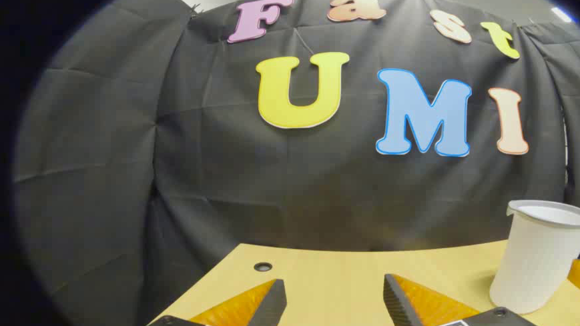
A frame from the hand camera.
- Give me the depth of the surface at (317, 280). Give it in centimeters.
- Roughly 47.4 cm.
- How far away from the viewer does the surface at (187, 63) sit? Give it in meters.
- Roughly 0.828 m.
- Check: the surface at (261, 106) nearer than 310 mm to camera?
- No.
